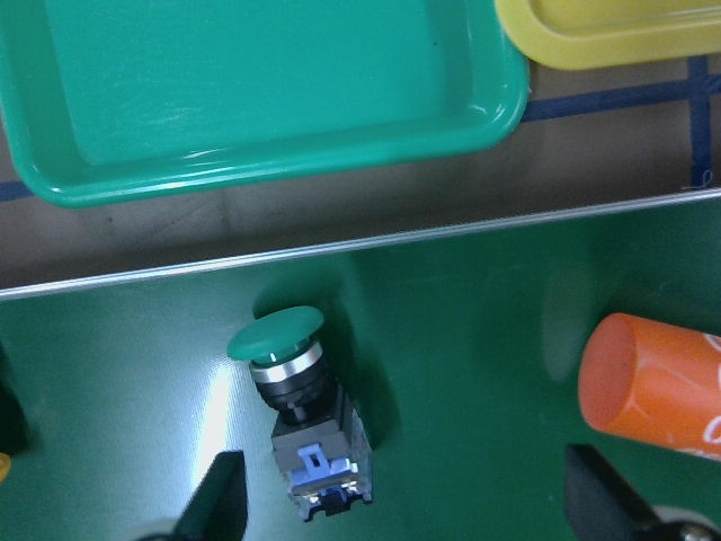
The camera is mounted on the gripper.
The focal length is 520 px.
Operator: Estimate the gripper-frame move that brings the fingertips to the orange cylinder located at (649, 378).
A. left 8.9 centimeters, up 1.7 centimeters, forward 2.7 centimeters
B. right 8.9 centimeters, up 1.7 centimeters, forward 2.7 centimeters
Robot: B. right 8.9 centimeters, up 1.7 centimeters, forward 2.7 centimeters
